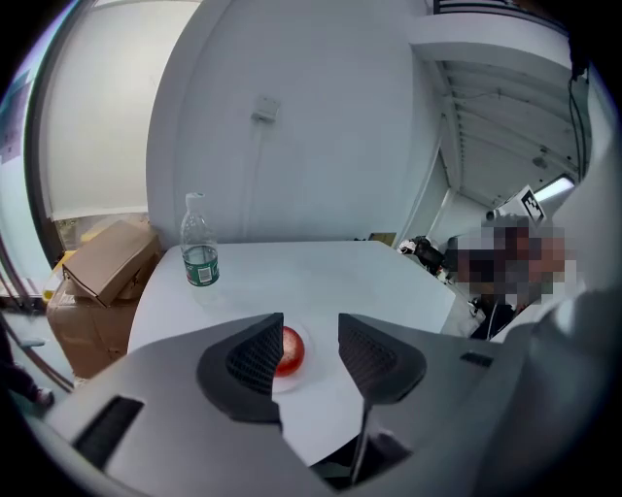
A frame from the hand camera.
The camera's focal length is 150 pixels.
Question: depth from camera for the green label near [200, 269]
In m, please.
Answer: Approximately 0.219 metres.

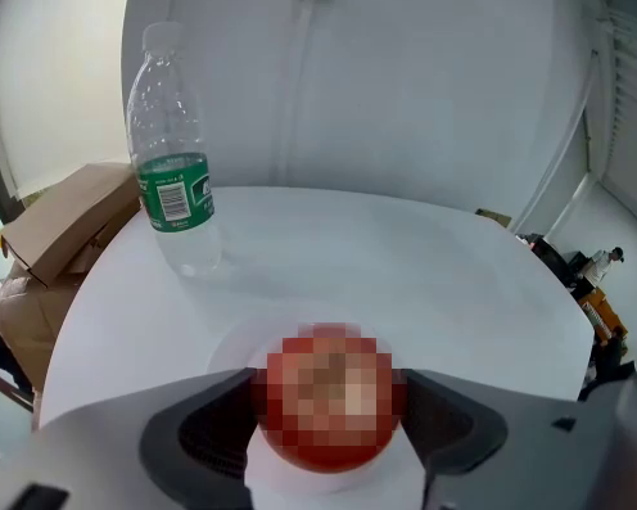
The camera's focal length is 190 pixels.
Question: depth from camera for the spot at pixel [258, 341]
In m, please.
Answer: Approximately 0.159 metres.

